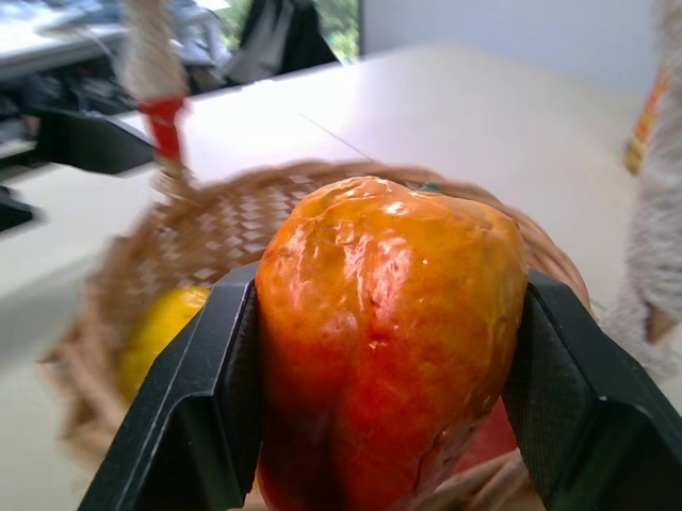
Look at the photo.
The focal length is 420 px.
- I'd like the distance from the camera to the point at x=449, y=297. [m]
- 0.064 m
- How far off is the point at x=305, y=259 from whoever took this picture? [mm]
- 72 mm
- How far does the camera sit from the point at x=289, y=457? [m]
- 0.074 m
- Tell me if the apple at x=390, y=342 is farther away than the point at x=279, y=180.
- No
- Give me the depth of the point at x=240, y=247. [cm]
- 25.2 cm
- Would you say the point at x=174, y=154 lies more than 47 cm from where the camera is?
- No
